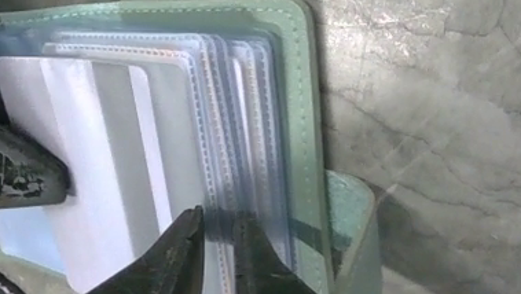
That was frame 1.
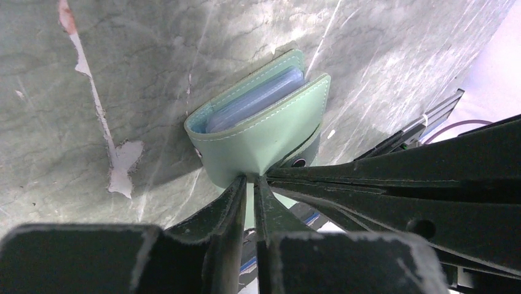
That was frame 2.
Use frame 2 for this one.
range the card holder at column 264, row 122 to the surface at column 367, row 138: 0.227 m.
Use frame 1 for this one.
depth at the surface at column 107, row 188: 0.165 m.
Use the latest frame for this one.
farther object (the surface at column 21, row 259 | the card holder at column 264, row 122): The card holder at column 264, row 122.
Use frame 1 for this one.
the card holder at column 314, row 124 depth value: 0.138 m.
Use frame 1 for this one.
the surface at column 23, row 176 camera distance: 0.167 m.
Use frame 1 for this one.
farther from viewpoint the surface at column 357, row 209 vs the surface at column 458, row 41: The surface at column 357, row 209.
